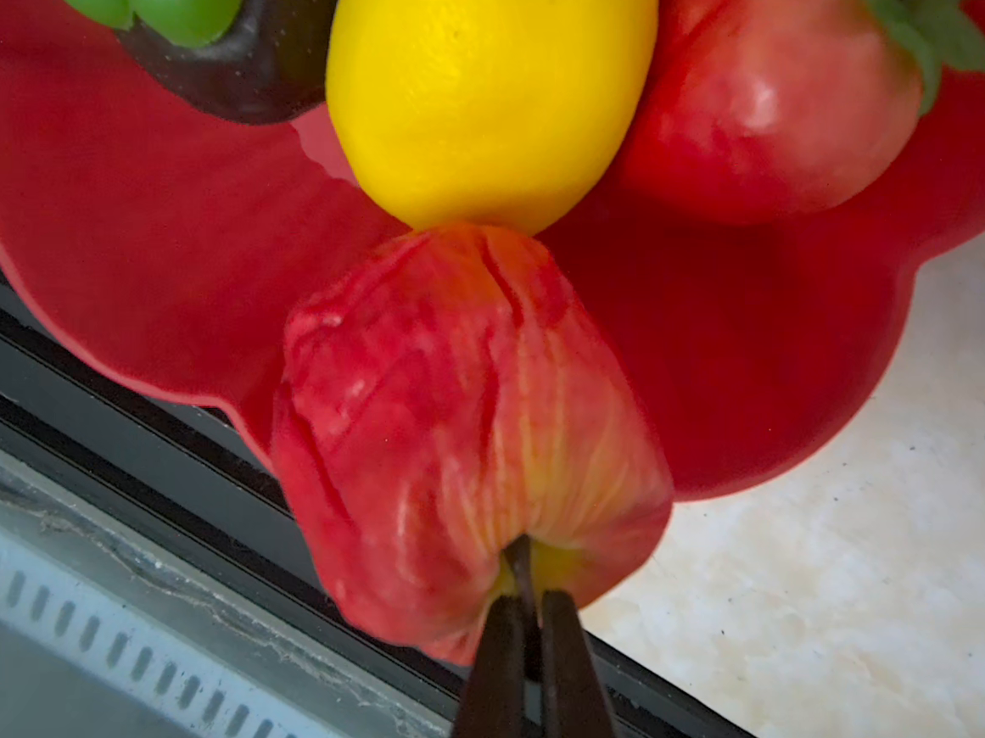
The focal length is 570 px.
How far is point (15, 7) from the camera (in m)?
0.135
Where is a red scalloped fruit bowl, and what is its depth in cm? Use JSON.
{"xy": [167, 224], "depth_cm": 15.5}
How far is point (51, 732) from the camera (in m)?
0.240
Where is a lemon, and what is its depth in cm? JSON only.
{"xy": [495, 15], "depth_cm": 9.8}
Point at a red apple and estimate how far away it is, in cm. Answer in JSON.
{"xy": [461, 428], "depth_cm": 8.3}
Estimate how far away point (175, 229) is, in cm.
15.6
